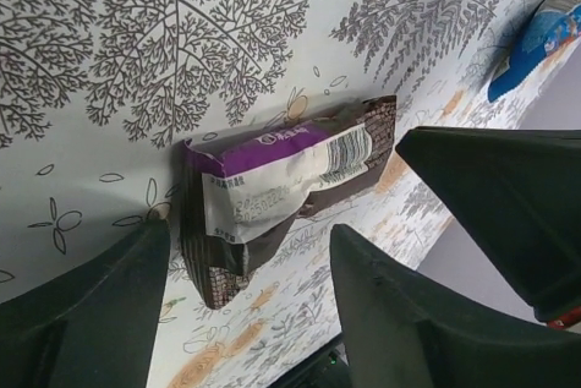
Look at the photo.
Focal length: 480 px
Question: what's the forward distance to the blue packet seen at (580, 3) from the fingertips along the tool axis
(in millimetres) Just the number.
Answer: 196

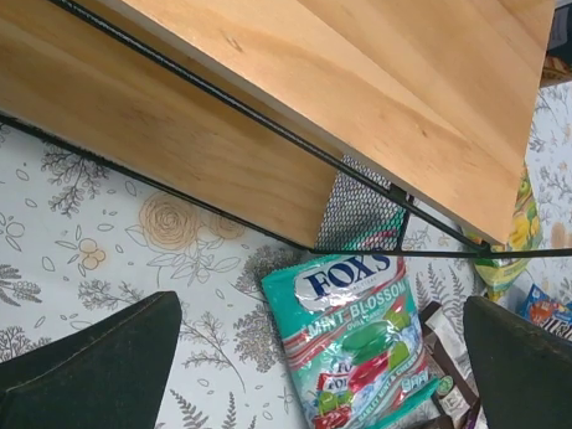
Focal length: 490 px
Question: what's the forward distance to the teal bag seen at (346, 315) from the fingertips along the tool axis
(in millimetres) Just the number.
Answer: 112

